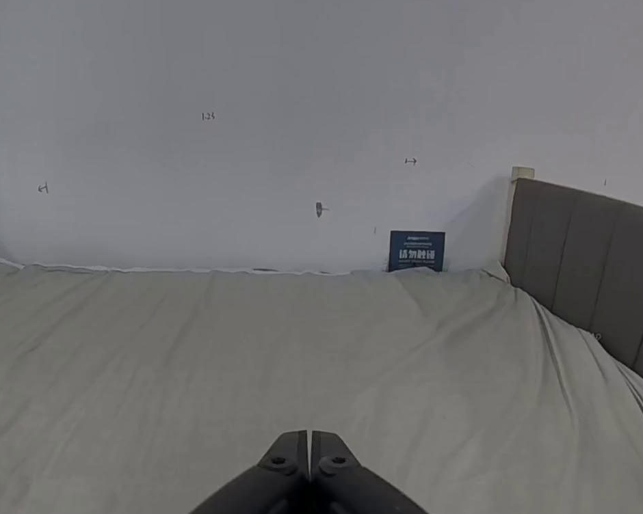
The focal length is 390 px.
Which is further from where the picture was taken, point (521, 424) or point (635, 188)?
point (635, 188)

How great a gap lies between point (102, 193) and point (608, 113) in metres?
1.76

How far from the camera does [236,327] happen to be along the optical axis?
0.76 meters

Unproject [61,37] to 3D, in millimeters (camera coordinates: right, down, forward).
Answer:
(-880, -758, 994)

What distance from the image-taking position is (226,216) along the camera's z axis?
1.18m

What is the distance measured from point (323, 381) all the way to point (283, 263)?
2.164 feet

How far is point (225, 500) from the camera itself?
7.1 centimetres

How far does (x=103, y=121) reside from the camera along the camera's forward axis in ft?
3.56

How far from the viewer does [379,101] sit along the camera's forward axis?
1.08 m

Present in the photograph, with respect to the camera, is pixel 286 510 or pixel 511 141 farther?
pixel 511 141

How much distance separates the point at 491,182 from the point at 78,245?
1.41 meters

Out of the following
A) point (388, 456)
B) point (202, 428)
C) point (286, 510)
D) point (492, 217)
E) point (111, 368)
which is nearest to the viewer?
point (286, 510)

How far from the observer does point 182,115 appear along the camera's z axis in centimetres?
109.0

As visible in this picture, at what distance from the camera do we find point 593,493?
32.8 centimetres

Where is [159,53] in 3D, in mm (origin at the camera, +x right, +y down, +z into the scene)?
(-497, -632, 1031)

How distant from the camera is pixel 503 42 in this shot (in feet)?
3.35

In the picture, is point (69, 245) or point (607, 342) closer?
point (607, 342)

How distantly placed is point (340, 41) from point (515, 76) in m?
0.56

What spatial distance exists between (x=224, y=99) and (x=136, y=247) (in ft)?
1.84

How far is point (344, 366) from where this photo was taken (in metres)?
0.63

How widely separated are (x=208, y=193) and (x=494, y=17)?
106.3cm

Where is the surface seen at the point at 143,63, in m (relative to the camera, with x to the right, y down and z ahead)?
(-0.551, -0.607, 1.039)

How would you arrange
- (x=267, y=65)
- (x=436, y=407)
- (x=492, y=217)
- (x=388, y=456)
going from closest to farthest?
1. (x=388, y=456)
2. (x=436, y=407)
3. (x=267, y=65)
4. (x=492, y=217)
